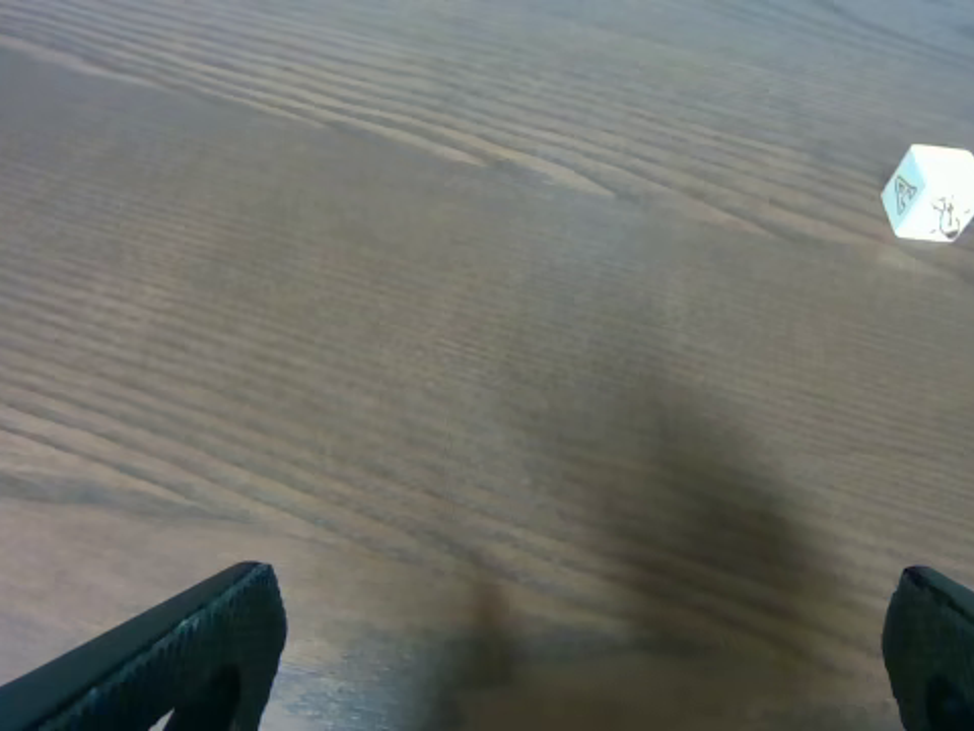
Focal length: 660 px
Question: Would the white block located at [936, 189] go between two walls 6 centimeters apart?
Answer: yep

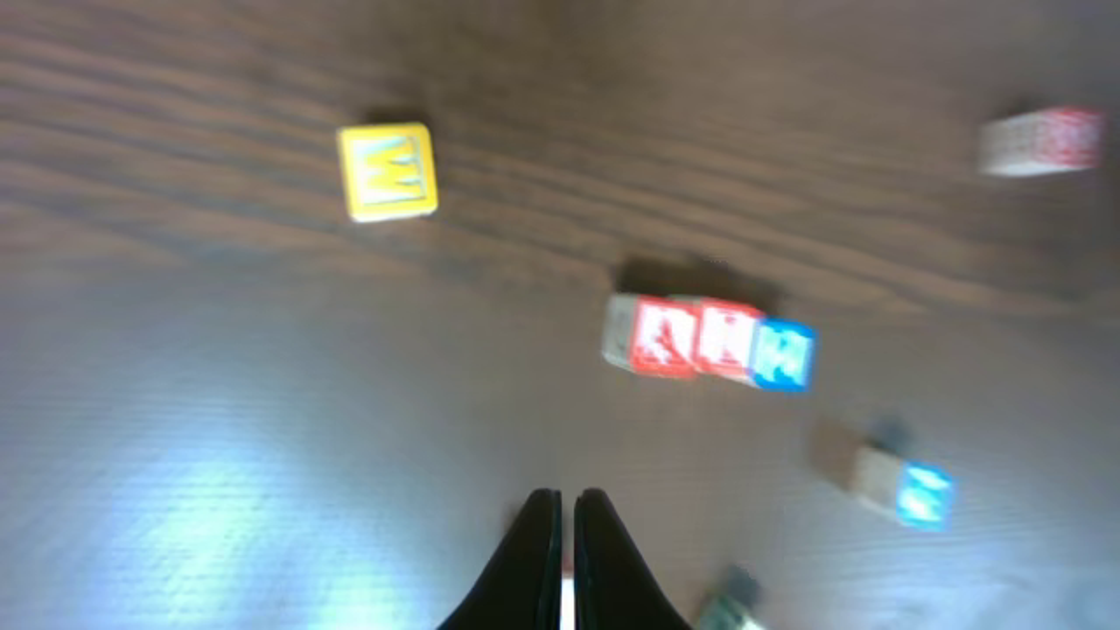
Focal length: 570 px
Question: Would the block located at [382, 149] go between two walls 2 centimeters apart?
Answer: nope

